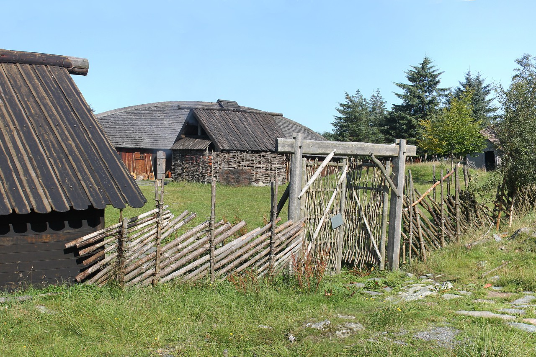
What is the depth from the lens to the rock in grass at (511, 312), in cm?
506.6
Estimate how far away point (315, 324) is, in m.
4.74
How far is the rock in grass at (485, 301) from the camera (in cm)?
567.2
